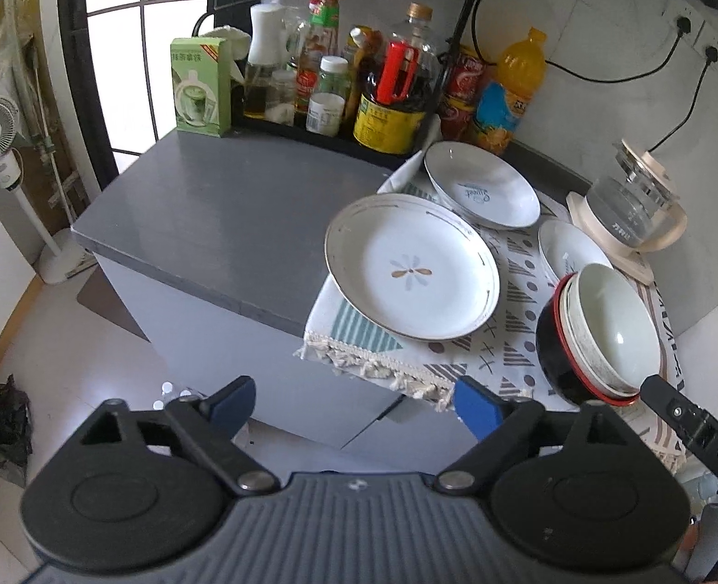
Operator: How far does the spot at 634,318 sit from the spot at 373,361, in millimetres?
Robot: around 332 mm
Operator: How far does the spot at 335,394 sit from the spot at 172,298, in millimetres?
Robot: around 283 mm
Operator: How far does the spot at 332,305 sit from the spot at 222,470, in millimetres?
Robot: around 297 mm
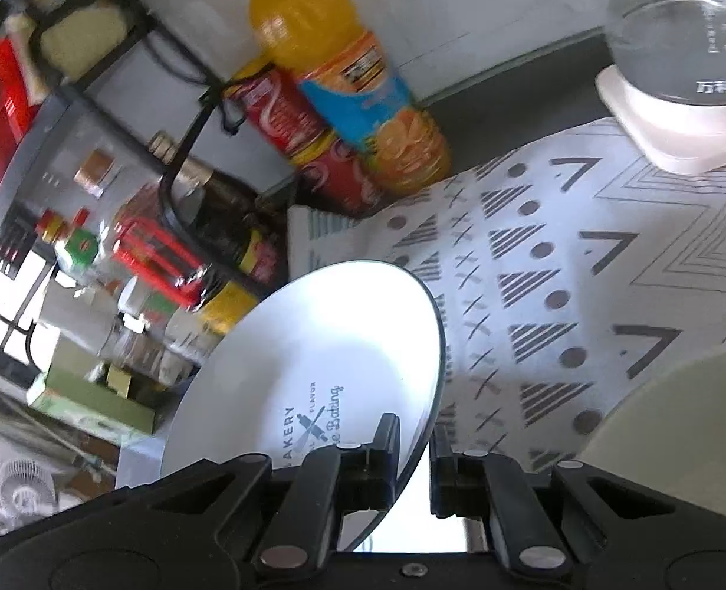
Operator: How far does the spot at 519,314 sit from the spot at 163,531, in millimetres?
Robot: around 281 mm
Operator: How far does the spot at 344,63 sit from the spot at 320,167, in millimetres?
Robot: around 124 mm
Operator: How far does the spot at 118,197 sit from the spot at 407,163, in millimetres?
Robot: around 266 mm
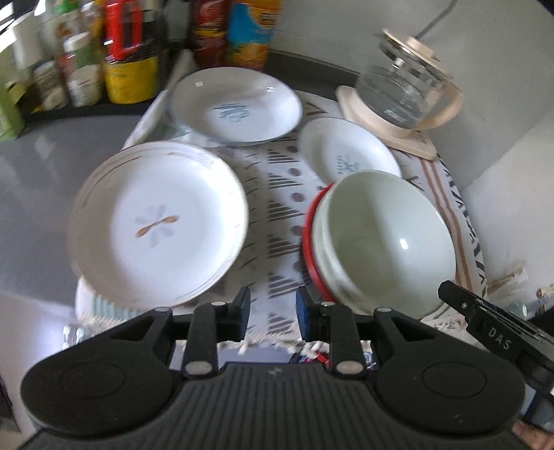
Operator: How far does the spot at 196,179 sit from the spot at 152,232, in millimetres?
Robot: around 83 mm
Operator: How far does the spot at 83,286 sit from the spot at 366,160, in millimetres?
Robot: around 451 mm
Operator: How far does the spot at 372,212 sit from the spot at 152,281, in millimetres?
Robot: around 248 mm
